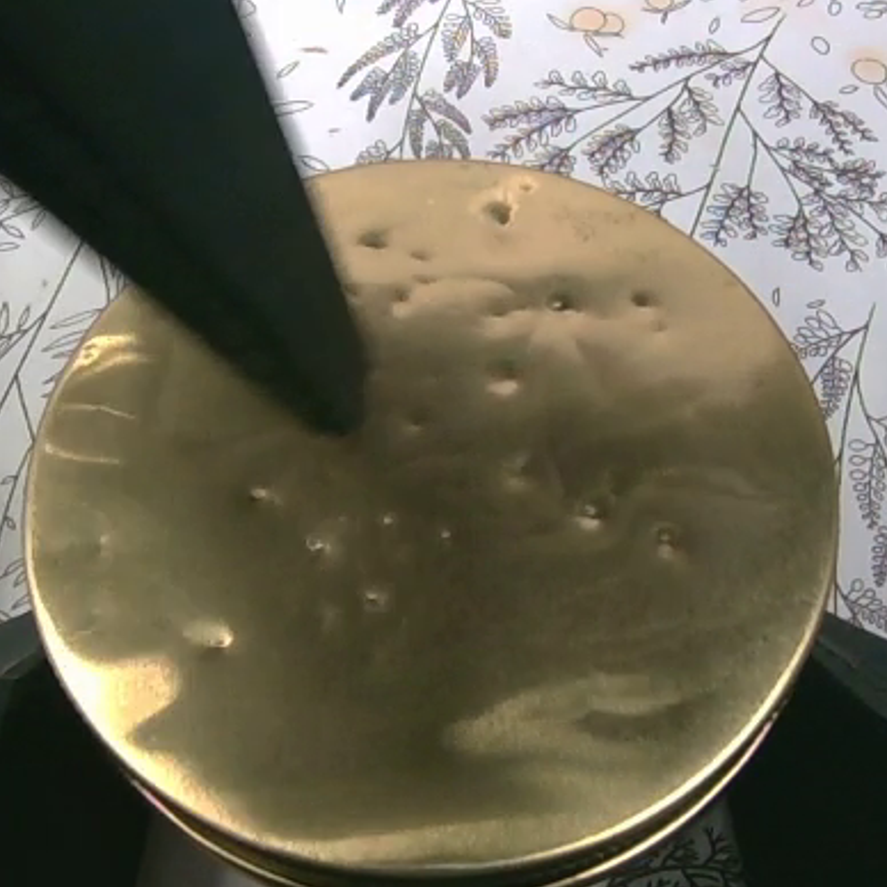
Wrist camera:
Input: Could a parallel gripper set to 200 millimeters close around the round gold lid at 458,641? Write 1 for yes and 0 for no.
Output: 1
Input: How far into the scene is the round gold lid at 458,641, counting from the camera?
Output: about 3.1 inches
